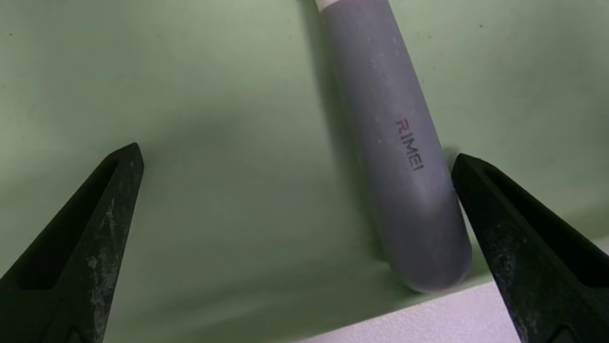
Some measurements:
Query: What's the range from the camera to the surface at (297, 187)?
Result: 12.5 cm.
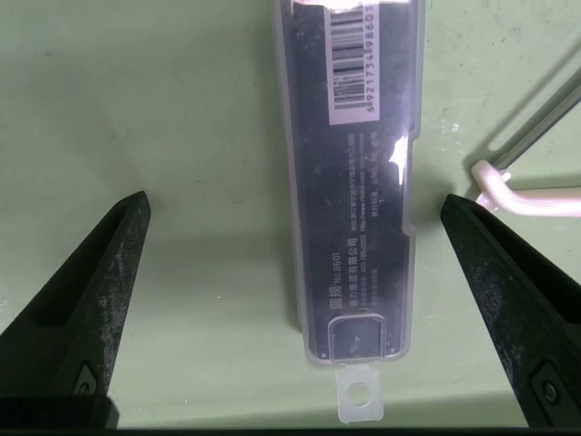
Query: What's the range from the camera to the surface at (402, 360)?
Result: 14.6 cm.
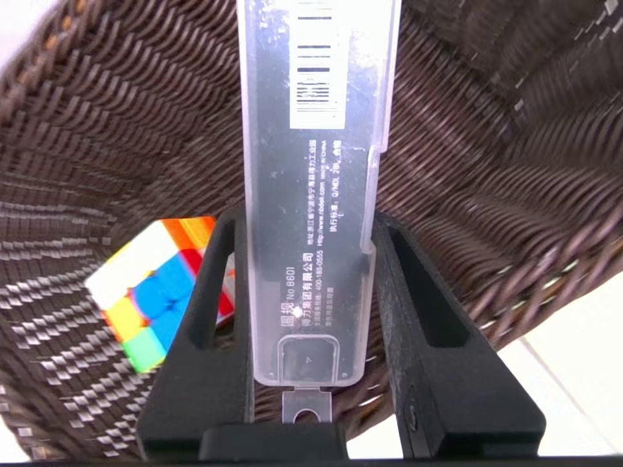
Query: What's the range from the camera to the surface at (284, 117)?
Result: 12.5 cm.
